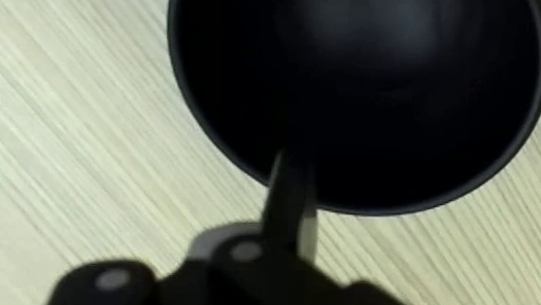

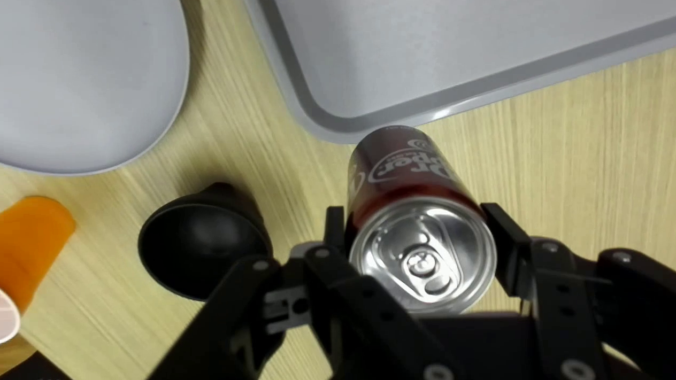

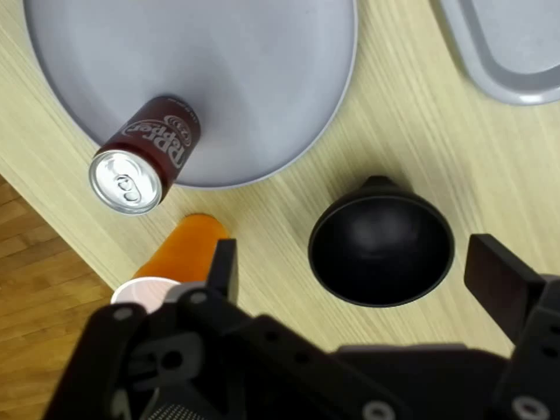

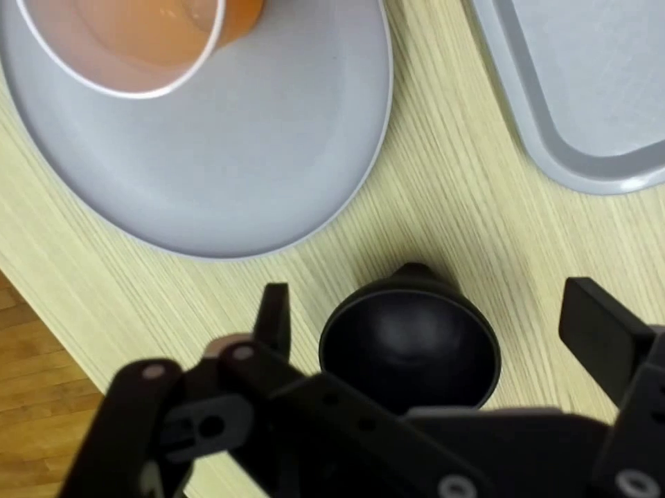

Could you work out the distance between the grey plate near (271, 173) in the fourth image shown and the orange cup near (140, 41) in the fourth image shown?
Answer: 12.7 centimetres.
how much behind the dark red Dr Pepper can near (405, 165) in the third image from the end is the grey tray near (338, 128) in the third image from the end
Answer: 19.2 centimetres.
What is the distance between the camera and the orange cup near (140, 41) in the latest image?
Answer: 25.3 centimetres.
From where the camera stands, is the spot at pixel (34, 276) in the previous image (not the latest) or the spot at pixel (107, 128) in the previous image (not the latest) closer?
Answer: The spot at pixel (107, 128) in the previous image (not the latest).
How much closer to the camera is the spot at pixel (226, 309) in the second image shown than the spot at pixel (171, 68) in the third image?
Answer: 26.1 centimetres.
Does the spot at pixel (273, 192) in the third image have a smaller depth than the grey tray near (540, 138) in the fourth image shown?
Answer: Nope.
